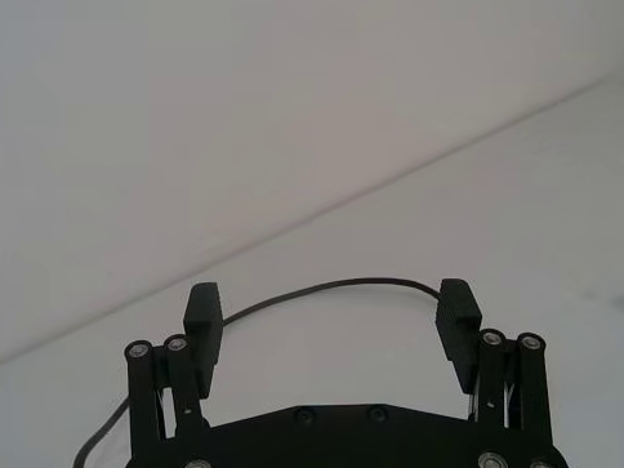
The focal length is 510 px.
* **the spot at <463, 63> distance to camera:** 59.6 cm
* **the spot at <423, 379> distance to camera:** 31.6 cm
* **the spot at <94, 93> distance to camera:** 38.0 cm
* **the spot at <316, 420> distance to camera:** 10.9 cm
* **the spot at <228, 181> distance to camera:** 46.8 cm
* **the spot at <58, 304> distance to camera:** 41.2 cm
